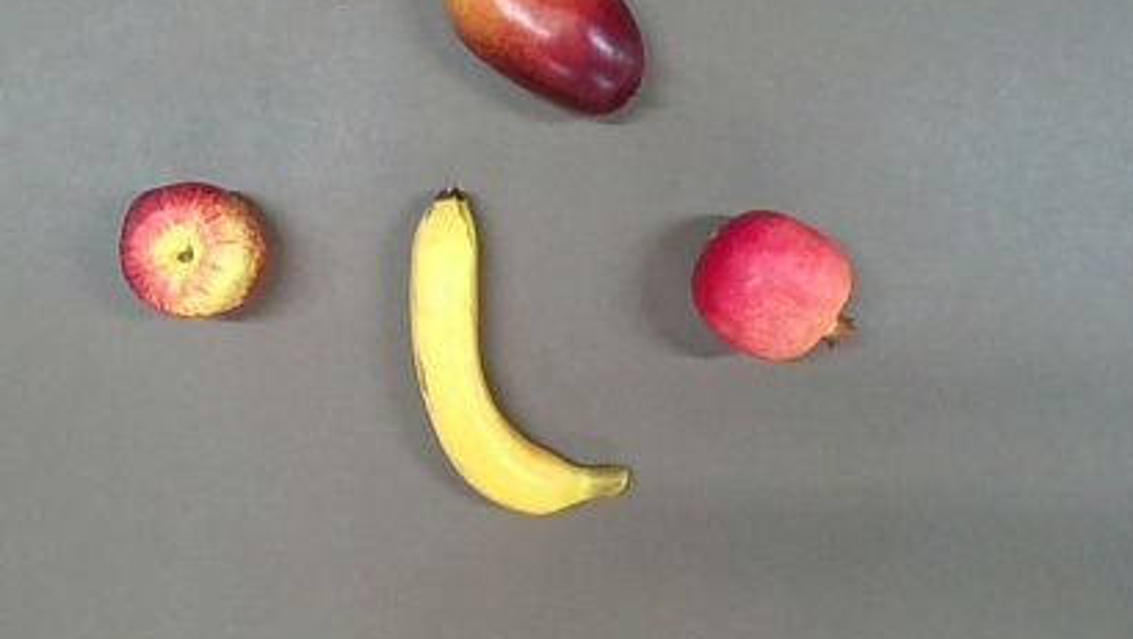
the apple located at (192, 233) how wide
Measure in inches. A rough figure will do. Return JSON.

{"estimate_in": 3}

What is the distance between the apple located at (192, 233) and the banana located at (509, 468), measured point to point in inches? A rough figure will do. Return JSON.

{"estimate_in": 8}

How far does the camera sit from the banana in inches? A rough figure will do. Return JSON.

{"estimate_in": 23}

